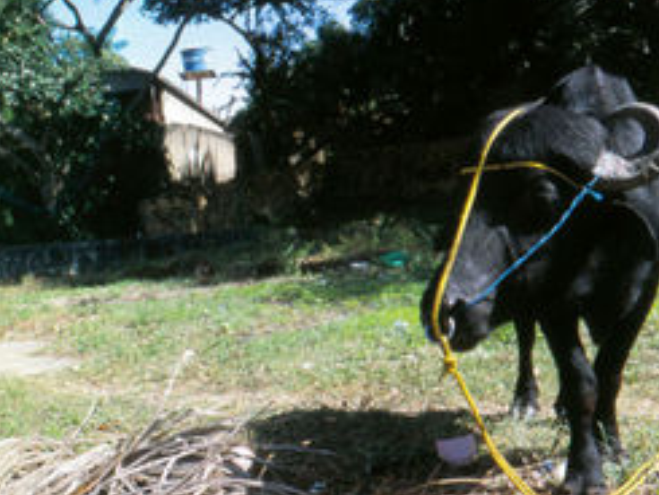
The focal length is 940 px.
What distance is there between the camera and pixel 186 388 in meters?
8.37

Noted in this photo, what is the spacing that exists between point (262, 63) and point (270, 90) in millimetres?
834

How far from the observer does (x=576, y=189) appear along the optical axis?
13.3 ft

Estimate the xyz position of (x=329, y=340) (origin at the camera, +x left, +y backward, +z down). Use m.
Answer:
(-0.03, -9.71, 0.94)

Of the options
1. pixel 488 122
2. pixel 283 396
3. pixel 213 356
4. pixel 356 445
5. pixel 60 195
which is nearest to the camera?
pixel 488 122

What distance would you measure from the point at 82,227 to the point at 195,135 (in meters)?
4.00

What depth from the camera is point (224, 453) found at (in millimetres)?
4688

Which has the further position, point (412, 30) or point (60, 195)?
point (60, 195)

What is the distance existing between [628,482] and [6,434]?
4.40 m

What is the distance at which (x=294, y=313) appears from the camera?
1210cm

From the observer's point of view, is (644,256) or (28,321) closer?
(644,256)

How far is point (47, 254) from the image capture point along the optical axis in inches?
884

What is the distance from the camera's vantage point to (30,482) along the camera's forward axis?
4624mm

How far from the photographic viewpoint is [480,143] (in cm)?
420

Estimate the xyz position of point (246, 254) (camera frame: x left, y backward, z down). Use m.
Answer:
(1.56, -20.01, 0.15)

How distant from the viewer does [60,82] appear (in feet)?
75.1

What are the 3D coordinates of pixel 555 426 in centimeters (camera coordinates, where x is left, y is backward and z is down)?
(-134, -547, 108)

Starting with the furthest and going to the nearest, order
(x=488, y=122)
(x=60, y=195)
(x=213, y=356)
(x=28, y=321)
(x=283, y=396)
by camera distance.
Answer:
(x=60, y=195)
(x=28, y=321)
(x=213, y=356)
(x=283, y=396)
(x=488, y=122)

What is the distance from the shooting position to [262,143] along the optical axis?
957 inches

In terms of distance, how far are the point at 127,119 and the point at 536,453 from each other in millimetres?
22493

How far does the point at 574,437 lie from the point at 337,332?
590 cm

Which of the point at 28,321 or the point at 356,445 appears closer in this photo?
the point at 356,445

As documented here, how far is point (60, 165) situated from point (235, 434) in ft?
71.2
